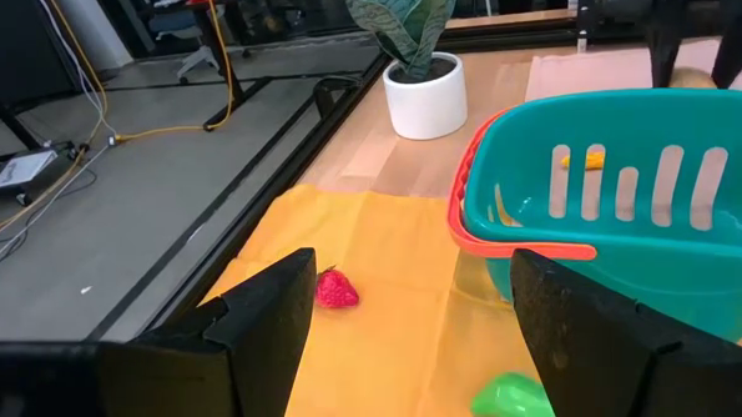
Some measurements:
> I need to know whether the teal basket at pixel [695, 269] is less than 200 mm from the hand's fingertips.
Yes
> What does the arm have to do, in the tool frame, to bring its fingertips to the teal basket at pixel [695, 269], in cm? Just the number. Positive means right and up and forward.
13.3, -3.8, 6.3
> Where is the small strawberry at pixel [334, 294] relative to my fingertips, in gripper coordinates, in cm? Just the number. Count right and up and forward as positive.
-4.5, -12.1, 17.0
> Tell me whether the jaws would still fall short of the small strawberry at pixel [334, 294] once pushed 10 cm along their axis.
Yes
